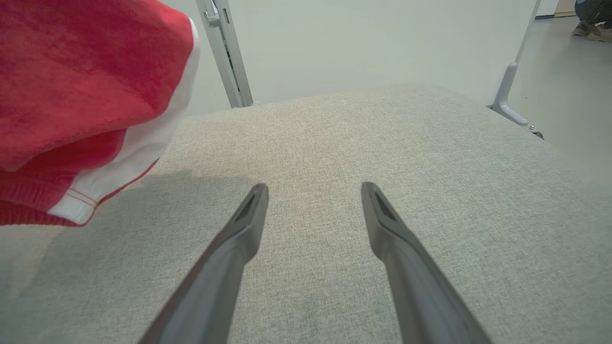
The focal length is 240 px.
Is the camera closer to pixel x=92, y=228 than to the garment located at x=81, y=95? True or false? False
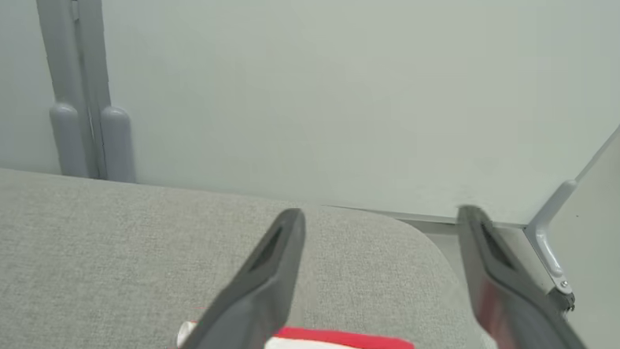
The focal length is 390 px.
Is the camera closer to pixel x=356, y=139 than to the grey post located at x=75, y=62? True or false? False
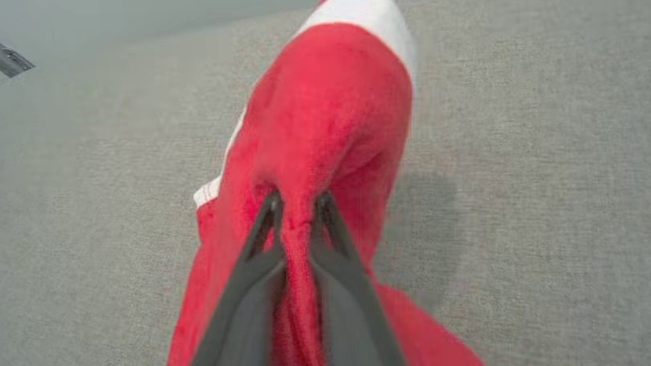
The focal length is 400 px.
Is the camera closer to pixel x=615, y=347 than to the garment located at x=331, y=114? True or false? False
